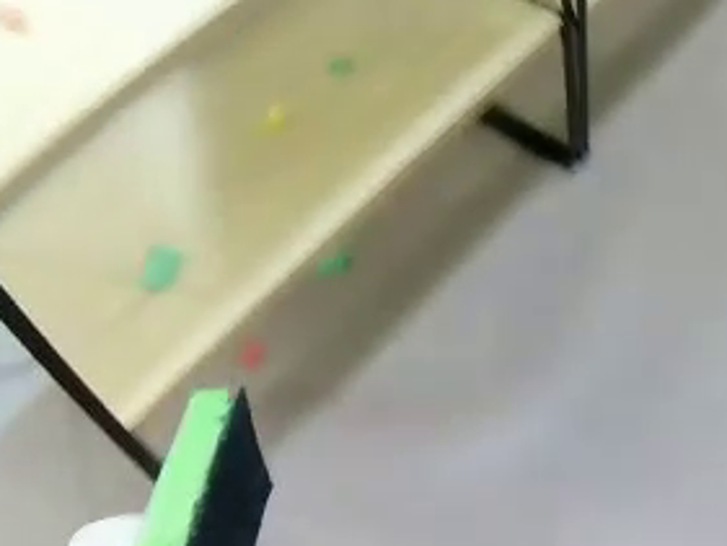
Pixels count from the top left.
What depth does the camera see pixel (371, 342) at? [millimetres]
698 mm
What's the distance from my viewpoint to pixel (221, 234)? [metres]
0.572 m
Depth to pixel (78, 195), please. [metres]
0.615 m
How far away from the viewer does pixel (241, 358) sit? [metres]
0.713 m
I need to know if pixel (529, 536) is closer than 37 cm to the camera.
No
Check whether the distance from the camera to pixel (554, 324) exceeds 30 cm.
Yes
